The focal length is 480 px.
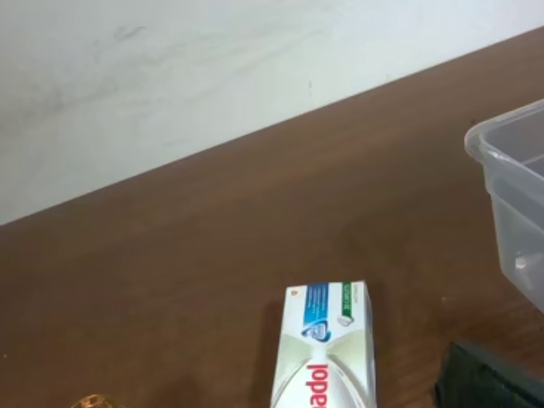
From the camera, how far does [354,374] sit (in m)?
0.258

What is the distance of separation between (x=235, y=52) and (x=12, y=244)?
35.9 cm

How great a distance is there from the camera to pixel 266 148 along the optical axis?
1.883 feet

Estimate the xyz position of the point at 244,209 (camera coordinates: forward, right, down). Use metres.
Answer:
(0.475, -0.028, 0.005)

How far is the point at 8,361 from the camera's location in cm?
37.6

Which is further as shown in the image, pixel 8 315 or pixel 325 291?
pixel 8 315

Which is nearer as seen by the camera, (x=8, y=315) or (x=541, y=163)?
(x=541, y=163)

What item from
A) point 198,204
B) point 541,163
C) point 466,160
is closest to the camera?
point 541,163

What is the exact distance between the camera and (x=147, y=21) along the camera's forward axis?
0.540 meters

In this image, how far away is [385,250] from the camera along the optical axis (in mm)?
373

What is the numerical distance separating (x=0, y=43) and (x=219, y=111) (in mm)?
270

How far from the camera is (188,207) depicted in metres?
0.508

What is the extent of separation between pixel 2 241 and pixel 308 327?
1.488 feet

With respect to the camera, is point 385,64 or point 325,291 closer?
point 325,291

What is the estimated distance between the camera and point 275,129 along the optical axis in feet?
2.011

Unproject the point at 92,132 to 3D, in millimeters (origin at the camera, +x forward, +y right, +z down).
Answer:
(582, -227, -91)

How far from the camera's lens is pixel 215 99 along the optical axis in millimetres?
598

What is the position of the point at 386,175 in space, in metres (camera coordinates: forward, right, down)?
(0.458, 0.103, -0.027)

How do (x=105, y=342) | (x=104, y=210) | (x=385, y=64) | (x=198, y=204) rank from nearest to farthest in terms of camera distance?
(x=105, y=342) < (x=198, y=204) < (x=104, y=210) < (x=385, y=64)

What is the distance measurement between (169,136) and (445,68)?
353 mm

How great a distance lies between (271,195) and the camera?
482 millimetres

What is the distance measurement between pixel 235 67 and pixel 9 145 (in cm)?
30.1

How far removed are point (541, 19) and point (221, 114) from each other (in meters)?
0.418
